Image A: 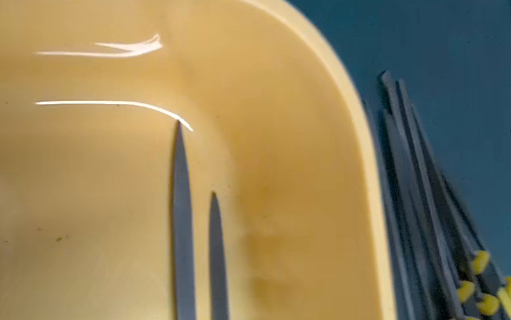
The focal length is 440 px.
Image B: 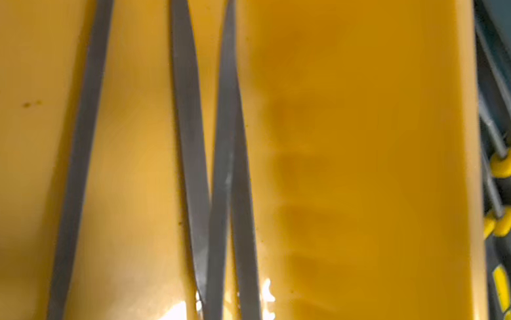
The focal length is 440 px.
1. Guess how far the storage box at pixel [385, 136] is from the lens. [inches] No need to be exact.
Roughly 4 inches.
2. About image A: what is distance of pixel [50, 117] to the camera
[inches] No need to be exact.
Roughly 5 inches.
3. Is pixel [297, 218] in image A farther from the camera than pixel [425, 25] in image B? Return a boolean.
True
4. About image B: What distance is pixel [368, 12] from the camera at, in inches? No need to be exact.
Roughly 4 inches.
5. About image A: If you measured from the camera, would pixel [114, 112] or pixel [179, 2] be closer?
Pixel [179, 2].
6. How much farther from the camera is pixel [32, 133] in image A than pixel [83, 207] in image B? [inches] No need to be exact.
1 inch.
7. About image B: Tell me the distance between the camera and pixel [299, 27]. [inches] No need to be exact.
Roughly 5 inches.
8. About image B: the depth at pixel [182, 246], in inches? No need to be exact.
Roughly 5 inches.
